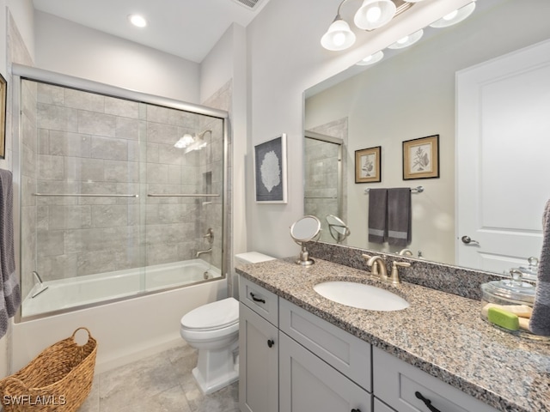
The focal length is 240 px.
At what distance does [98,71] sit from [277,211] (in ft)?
7.77

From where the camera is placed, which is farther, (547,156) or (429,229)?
(429,229)

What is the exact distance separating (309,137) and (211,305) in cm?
146

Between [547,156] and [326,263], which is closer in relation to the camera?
[547,156]

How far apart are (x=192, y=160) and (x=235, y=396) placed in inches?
88.3

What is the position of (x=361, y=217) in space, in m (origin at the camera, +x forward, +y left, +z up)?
(1.33, -0.48, -0.06)

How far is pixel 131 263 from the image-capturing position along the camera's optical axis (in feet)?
8.02

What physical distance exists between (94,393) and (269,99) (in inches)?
96.3

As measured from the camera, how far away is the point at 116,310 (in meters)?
1.85

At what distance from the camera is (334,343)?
79 centimetres

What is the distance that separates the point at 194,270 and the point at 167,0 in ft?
8.26

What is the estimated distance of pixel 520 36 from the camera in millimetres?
820

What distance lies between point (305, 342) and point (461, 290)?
2.06 ft

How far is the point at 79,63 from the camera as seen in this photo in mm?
2354

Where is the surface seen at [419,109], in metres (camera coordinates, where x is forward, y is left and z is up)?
(1.09, -0.66, 0.44)

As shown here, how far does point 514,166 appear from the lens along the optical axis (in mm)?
819

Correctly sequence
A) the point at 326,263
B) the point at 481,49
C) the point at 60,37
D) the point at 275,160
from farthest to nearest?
the point at 60,37 > the point at 275,160 > the point at 326,263 > the point at 481,49

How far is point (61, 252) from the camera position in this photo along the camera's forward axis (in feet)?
7.39

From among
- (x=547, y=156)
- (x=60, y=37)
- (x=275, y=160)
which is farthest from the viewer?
(x=60, y=37)

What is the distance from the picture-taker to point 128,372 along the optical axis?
173 centimetres

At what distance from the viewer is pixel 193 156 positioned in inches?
108

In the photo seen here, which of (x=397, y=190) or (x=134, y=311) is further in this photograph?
(x=134, y=311)

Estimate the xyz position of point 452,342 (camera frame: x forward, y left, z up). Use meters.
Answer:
(0.62, -0.46, -0.35)
